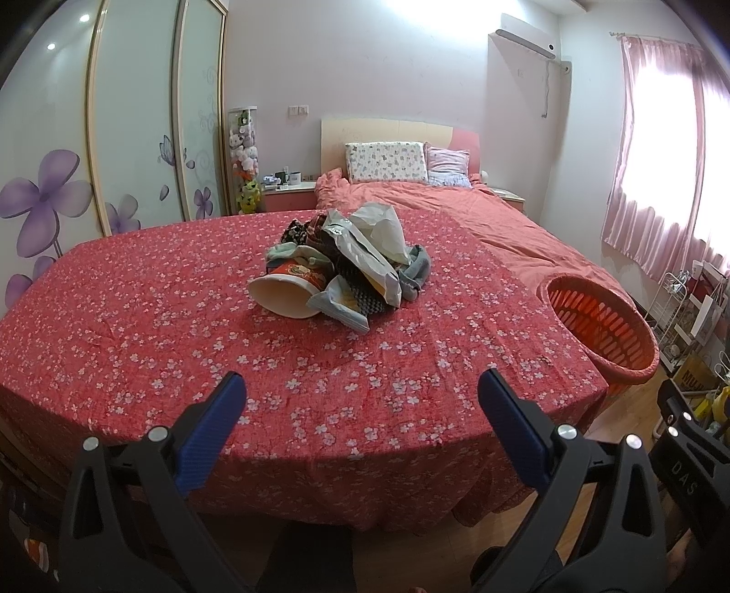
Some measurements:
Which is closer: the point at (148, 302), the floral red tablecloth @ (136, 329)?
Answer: floral red tablecloth @ (136, 329)
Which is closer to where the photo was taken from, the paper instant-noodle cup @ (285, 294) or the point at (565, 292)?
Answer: paper instant-noodle cup @ (285, 294)
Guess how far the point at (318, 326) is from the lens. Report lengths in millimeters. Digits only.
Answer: 299
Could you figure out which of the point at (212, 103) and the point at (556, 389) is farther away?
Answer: point at (212, 103)
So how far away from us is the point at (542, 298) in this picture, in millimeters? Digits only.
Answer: 380
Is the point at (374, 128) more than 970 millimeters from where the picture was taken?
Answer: yes
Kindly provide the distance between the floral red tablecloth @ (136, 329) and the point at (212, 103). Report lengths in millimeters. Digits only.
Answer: 2211
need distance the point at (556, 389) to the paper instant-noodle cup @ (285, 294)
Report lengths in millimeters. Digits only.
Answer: 307
